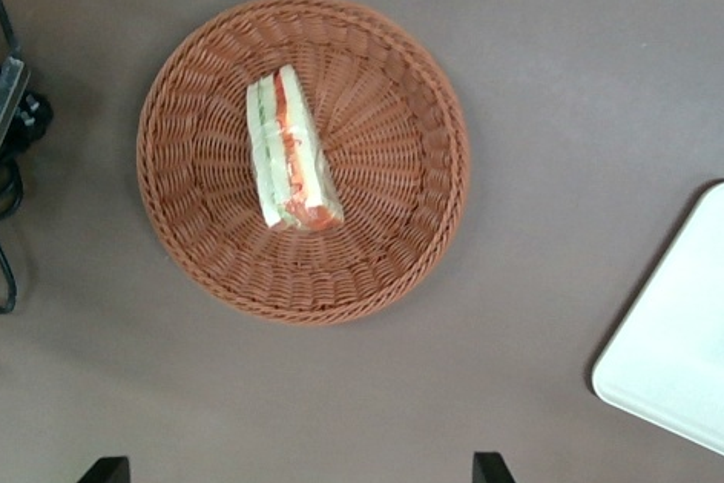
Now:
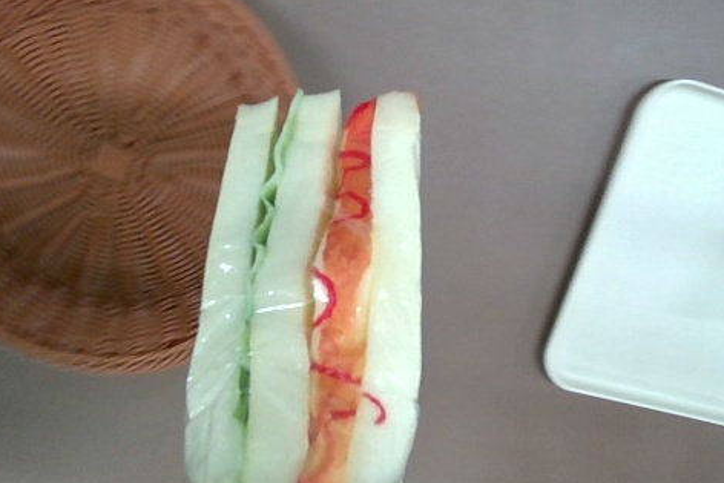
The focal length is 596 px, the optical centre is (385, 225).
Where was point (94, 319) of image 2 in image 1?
[263, 278]
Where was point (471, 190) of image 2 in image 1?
[564, 234]
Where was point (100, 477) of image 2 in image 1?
[223, 403]
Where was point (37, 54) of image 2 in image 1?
[273, 74]
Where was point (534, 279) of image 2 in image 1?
[596, 310]
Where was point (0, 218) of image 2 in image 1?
[211, 188]
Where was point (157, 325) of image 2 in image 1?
[312, 291]
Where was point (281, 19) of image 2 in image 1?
[454, 81]
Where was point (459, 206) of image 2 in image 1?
[552, 244]
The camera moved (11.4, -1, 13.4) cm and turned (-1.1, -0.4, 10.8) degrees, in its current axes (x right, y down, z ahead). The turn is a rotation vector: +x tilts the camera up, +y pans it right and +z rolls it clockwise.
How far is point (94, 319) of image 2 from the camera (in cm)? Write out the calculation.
Match in image 1: (263, 278)
Lens distortion: small
Corrected for the turn = (263, 278) rotated by (1.1, 0.4, -10.8) degrees = (279, 288)
Parallax in x = 279 − 94 = 185 px
Pixels from centre = 279 − 385 = -106 px
Depth = (focal length × move right − pixels from centre × move ahead) / parallax = (596 × 11.4 − (-106) × 13.4) / 185 = (6794.4 − (-1420.4)) / 185 = 8214.8 / 185 = 44.4 cm
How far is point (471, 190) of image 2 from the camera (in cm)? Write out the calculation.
Match in image 1: (564, 234)
Lens distortion: small
Corrected for the turn = (564, 234) rotated by (1.1, 0.4, -10.8) degrees = (566, 188)
Parallax in x = 566 − 471 = 95 px
Pixels from centre = 566 − 385 = 181 px
Depth = (focal length × move right − pixels from centre × move ahead) / parallax = (596 × 11.4 − 181 × 13.4) / 95 = (6794.4 − 2425.4) / 95 = 4369 / 95 = 46.0 cm
